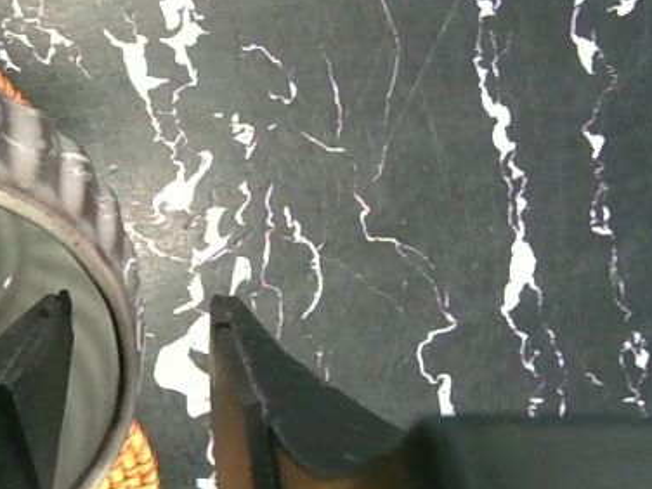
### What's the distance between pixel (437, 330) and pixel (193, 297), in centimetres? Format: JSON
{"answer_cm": 9.7}

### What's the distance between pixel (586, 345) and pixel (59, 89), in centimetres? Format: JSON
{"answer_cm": 23.2}

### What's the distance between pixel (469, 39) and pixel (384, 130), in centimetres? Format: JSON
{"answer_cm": 4.0}

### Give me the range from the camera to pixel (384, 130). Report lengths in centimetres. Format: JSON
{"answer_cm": 24.7}

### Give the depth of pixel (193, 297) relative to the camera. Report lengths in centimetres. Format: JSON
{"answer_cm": 23.5}

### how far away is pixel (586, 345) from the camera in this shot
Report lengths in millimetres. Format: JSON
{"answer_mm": 325}

